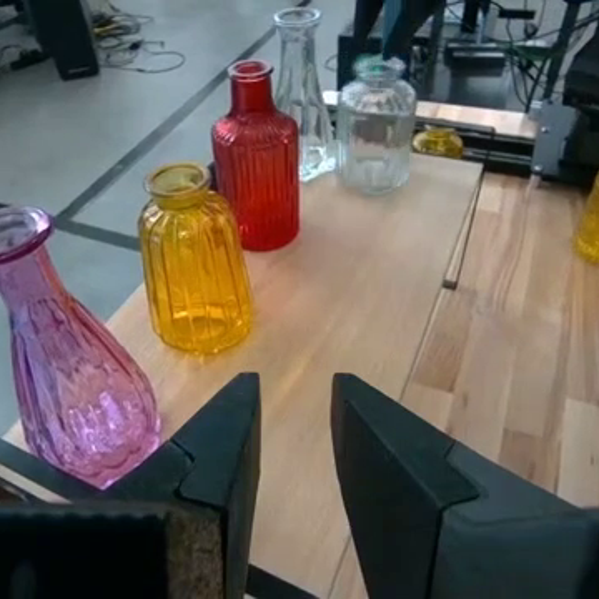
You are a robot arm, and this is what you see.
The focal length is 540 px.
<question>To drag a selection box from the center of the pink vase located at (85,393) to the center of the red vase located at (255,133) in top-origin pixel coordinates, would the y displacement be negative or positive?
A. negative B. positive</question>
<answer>A. negative</answer>
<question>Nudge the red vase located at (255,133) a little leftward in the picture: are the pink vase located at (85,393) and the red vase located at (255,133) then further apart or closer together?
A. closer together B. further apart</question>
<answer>A. closer together</answer>
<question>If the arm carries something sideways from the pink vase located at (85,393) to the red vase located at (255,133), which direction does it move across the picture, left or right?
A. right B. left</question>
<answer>A. right</answer>
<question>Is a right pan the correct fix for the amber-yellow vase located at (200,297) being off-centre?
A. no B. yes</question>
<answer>A. no</answer>
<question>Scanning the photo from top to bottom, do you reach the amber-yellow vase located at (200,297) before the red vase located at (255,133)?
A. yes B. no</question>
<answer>B. no</answer>
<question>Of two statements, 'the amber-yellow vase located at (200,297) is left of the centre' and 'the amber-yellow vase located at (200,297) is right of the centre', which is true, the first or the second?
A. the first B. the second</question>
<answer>A. the first</answer>
